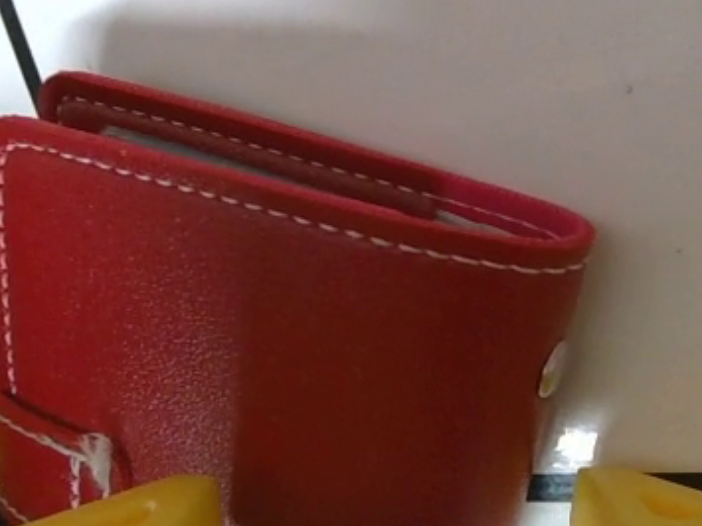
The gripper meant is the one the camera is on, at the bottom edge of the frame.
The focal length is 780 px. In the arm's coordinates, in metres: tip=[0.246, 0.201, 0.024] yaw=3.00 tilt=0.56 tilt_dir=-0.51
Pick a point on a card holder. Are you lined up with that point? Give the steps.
Card holder: at (321, 323)
Spot straight below the gripper: (396, 512)
Error right in the picture ≈ -0.006 m
Error up in the picture ≈ 0.025 m
Picture right, in the arm's axes = (cos(yaw), sin(yaw)) = (cos(3.00), sin(3.00)) = (-0.990, 0.141)
Picture up, in the arm's axes = (-sin(yaw), cos(yaw)) = (-0.141, -0.990)
Move = error right × picture right + error up × picture up = -0.006 × (-0.990, 0.141) + 0.025 × (-0.141, -0.990) = (0.002, -0.026) m
Target = tip + move = (0.246, 0.201) + (0.002, -0.026) = (0.248, 0.175) m
Distance to move = √(0.002² + (-0.026)²) = 0.026 m
Lined up (within 0.02 m)? 0.026 ≥ 0.02, so no
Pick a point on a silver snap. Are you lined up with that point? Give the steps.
Silver snap: at (552, 372)
Spot straight below the gripper: (396, 512)
Error right in the picture ≈ 0.016 m
Error up in the picture ≈ 0.017 m
Picture right, in the arm's axes = (cos(yaw), sin(yaw)) = (cos(3.00), sin(3.00)) = (-0.990, 0.141)
Picture up, in the arm's axes = (-sin(yaw), cos(yaw)) = (-0.141, -0.990)
Move = error right × picture right + error up × picture up = 0.016 × (-0.990, 0.141) + 0.017 × (-0.141, -0.990) = (-0.018, -0.015) m
Target = tip + move = (0.246, 0.201) + (-0.018, -0.015) = (0.228, 0.186) m
Distance to move = √((-0.018)² + (-0.015)²) = 0.023 m
Lined up (within 0.02 m)? 0.023 ≥ 0.02, so no
